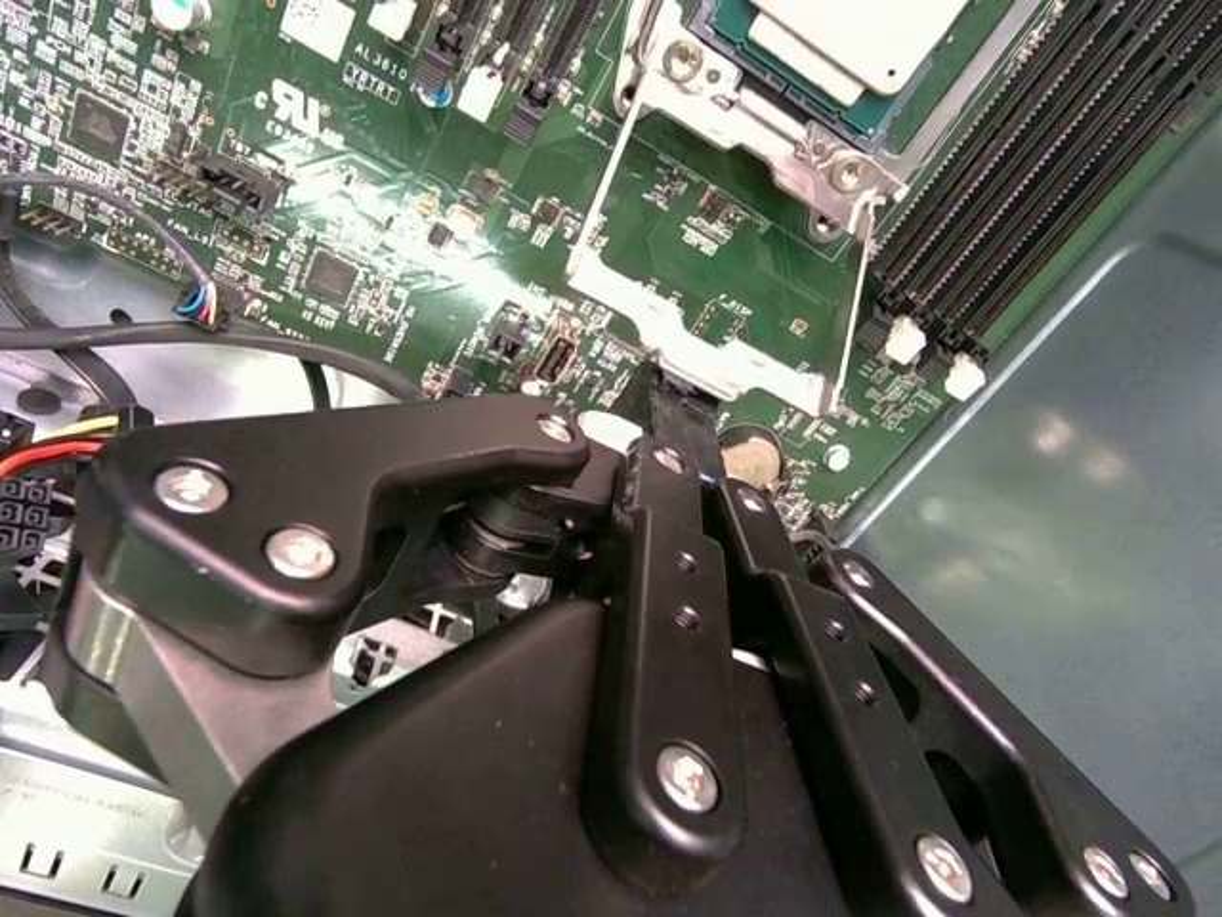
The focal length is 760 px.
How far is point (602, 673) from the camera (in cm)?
7.8
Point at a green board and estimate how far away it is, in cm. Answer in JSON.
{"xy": [384, 167], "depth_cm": 17.7}
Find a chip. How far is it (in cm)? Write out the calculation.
Location: (333, 277)
Endpoints: (310, 268), (353, 289)
Apparent size = √((353 - 310)² + (289 - 268)²) = 48 px
True size ≈ 1.1 cm
Depth = focal length × true size / apparent size = 760 × 1.1 / 48 = 17.4 cm
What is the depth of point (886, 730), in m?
0.08
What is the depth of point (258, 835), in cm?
5.1
